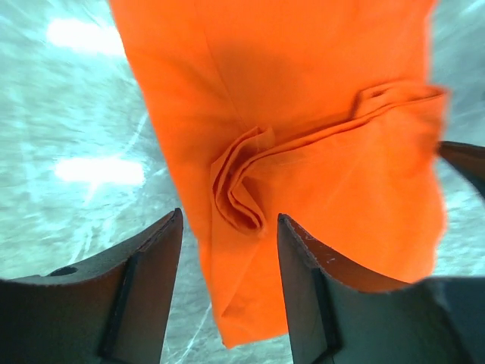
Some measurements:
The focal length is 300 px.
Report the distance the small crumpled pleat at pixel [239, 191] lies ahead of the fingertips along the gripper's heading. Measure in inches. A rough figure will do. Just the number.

2

